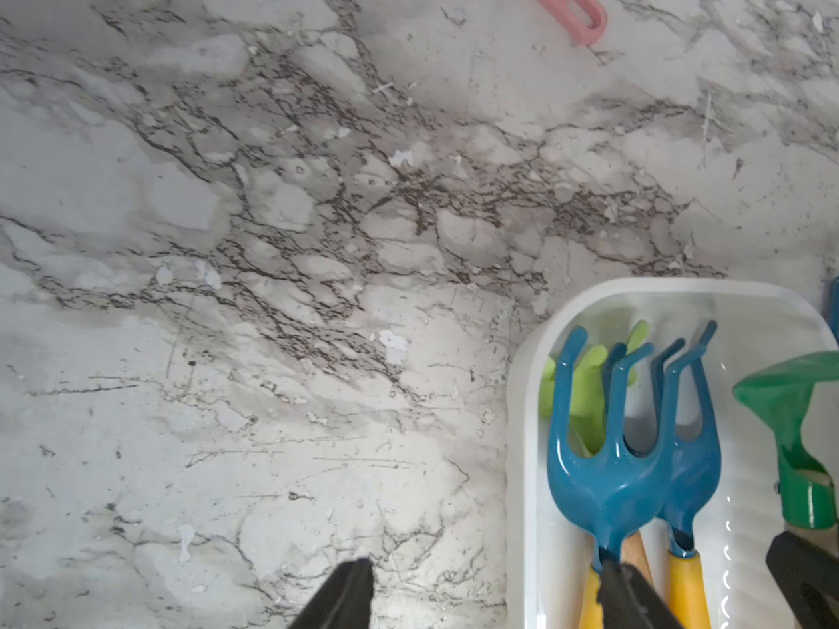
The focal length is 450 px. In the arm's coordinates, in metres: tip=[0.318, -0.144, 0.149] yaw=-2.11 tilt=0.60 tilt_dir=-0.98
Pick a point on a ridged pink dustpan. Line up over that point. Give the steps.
Ridged pink dustpan: pixel (568, 2)
Spot straight below the gripper: (407, 455)
Offset right in the picture ≈ 0.087 m
Offset up in the picture ≈ 0.233 m
Picture right, in the arm's axes = (cos(yaw), sin(yaw)) = (cos(-2.11), sin(-2.11)) = (-0.513, -0.858)
Picture up, in the arm's axes = (-sin(yaw), cos(yaw)) = (0.858, -0.513)
Move = offset right × picture right + offset up × picture up = 0.087 × (-0.513, -0.858) + 0.233 × (0.858, -0.513) = (0.155, -0.194) m
New position = tip + move = (0.318, -0.144) + (0.155, -0.194) = (0.473, -0.338) m
Distance to move = √(0.155² + (-0.194)²) = 0.248 m
Lined up before the move (within 0.02 m)? 0.248 ≥ 0.02, so no
